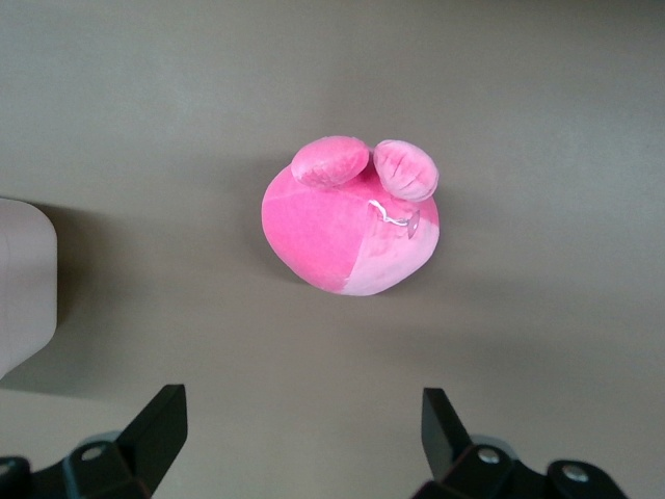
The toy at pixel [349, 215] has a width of 177 mm.
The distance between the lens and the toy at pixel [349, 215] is 348 mm.
